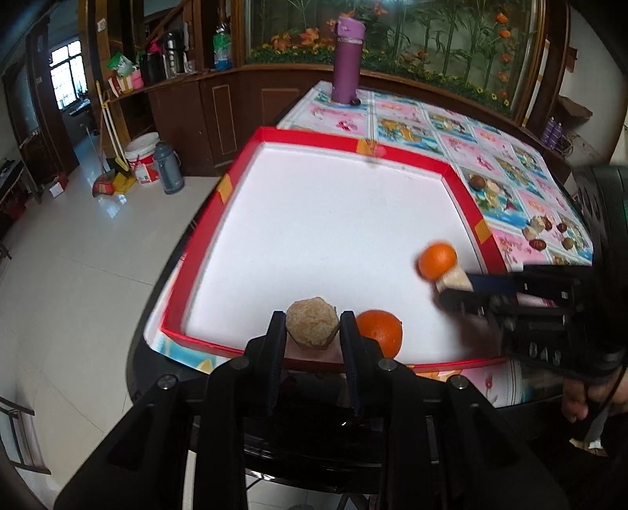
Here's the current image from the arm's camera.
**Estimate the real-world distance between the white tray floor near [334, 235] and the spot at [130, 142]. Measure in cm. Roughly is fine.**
197

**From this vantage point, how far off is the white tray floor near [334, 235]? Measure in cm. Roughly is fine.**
20

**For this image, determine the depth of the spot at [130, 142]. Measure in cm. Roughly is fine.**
129

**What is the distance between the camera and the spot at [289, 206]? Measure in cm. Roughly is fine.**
22

